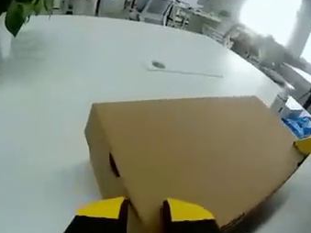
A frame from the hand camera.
Between the point at [130, 140] and the point at [245, 24], the more distant from the lens is the point at [245, 24].
Out of the point at [121, 14] and the point at [222, 218], closest to the camera is the point at [222, 218].
In camera coordinates, the point at [28, 118] has a depth of 25.7 centimetres.
